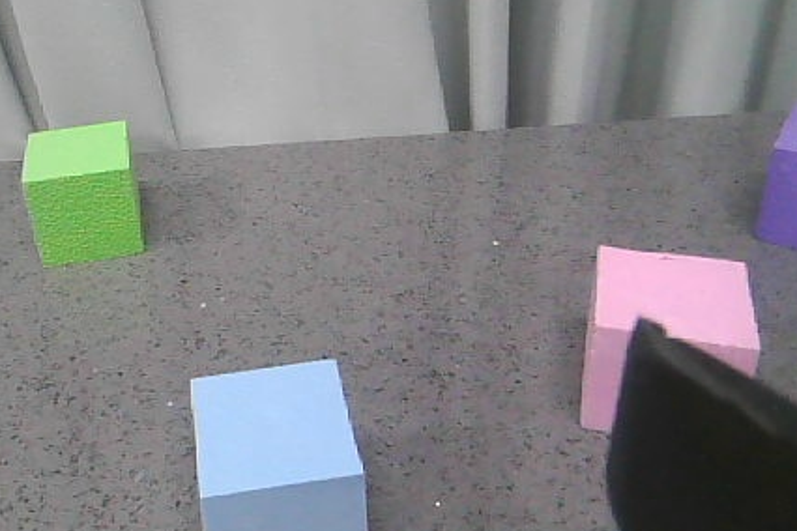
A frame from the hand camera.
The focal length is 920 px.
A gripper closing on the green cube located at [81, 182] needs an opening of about 6 cm.
